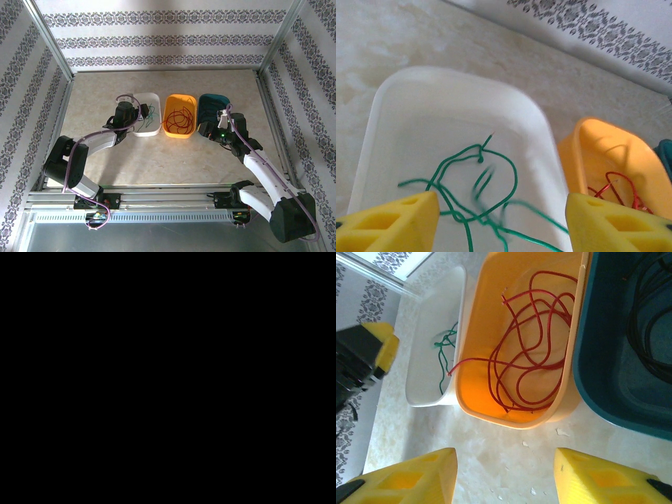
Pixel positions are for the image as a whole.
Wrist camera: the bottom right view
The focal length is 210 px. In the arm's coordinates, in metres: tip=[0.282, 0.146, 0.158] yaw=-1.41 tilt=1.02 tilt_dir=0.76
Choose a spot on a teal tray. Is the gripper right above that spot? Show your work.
Teal tray: at (609, 382)
Spot straight below the gripper: (609, 453)
Gap right in the image ≈ 0.014 m
Gap up in the image ≈ 0.065 m
Image right, in the arm's axes = (cos(yaw), sin(yaw)) = (cos(-1.41), sin(-1.41)) = (0.160, -0.987)
Image up, in the arm's axes = (-sin(yaw), cos(yaw)) = (0.987, 0.160)
Move = gap right · image right + gap up · image up = 0.014 · (0.160, -0.987) + 0.065 · (0.987, 0.160) = (0.066, -0.003) m
New position = tip + move = (0.282, 0.146) + (0.066, -0.003) = (0.348, 0.143) m
Distance to move = √(0.066² + (-0.003)²) = 0.066 m
Lined up (within 0.02 m)? 0.066 ≥ 0.02, so no
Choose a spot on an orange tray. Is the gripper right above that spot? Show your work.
Orange tray: at (473, 394)
Spot straight below the gripper: (609, 453)
Gap right in the image ≈ -0.148 m
Gap up in the image ≈ 0.077 m
Image right, in the arm's axes = (cos(yaw), sin(yaw)) = (cos(-1.41), sin(-1.41)) = (0.160, -0.987)
Image up, in the arm's axes = (-sin(yaw), cos(yaw)) = (0.987, 0.160)
Move = gap right · image right + gap up · image up = -0.148 · (0.160, -0.987) + 0.077 · (0.987, 0.160) = (0.052, 0.158) m
New position = tip + move = (0.282, 0.146) + (0.052, 0.158) = (0.334, 0.304) m
Distance to move = √(0.052² + 0.158²) = 0.166 m
Lined up (within 0.02 m)? 0.166 ≥ 0.02, so no
